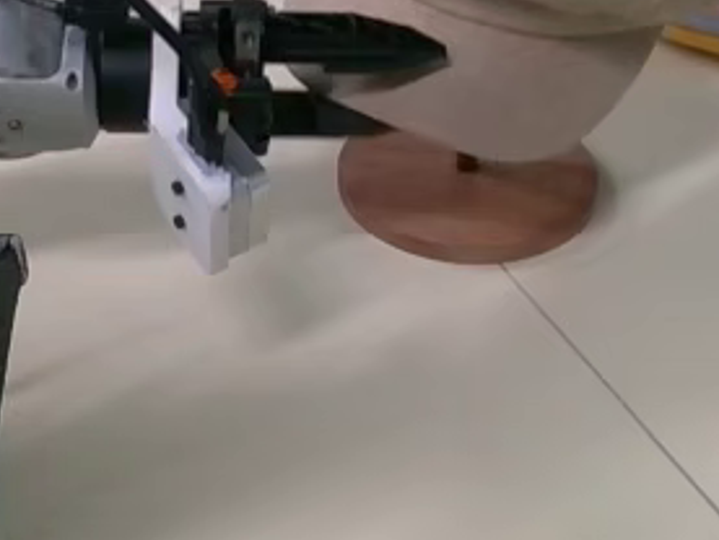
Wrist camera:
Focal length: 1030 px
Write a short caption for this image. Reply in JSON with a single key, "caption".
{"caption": "Robot gripper beside a beige object on a round wooden base"}

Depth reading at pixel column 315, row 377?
46.5 centimetres.

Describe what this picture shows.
A robot gripper with black fingers reaches over a pale surface beside a beige, rounded object above a round brown wooden base.

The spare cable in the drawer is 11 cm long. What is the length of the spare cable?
11 cm

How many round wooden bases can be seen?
Just one

